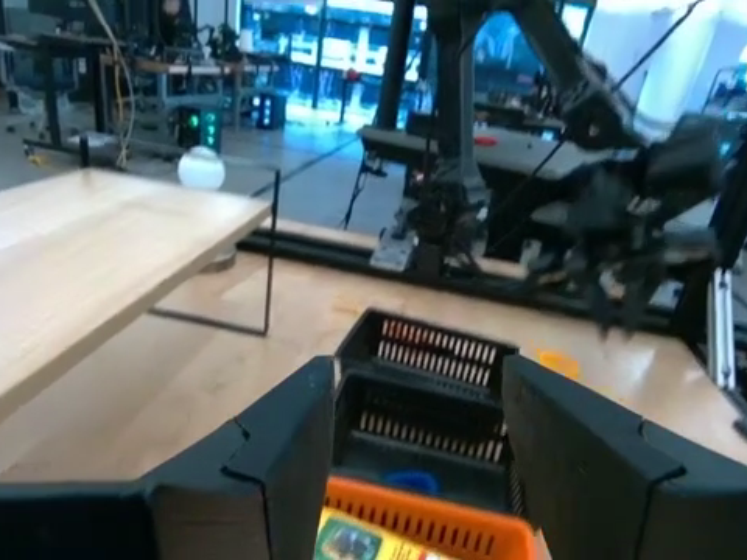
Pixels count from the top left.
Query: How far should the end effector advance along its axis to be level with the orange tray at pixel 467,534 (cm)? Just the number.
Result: 12.7
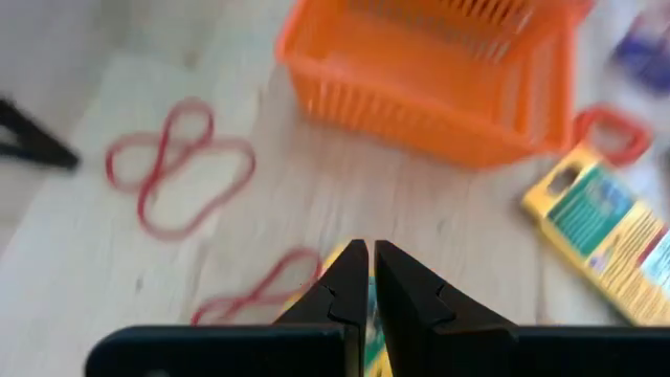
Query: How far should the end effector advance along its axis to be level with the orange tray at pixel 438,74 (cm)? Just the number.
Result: 15.2
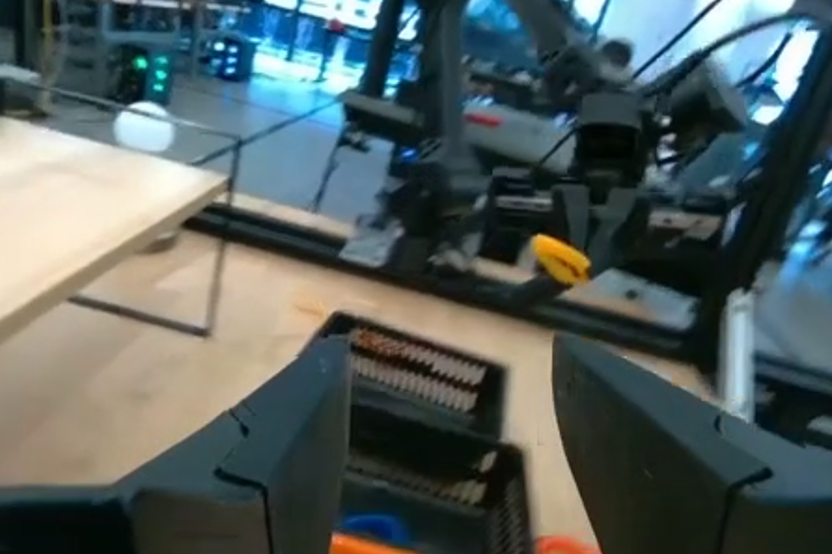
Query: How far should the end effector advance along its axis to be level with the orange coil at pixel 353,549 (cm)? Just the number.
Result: 12.6
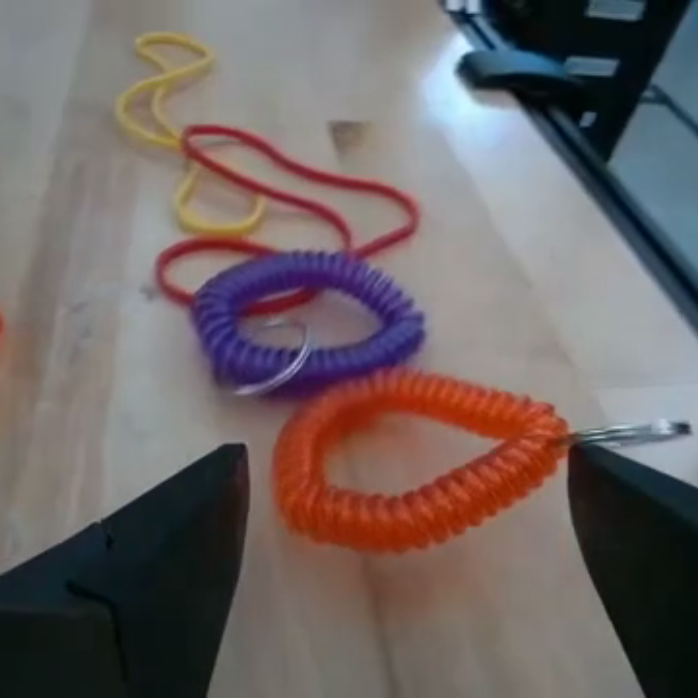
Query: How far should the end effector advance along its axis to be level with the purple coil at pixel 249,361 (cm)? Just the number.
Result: 3.8
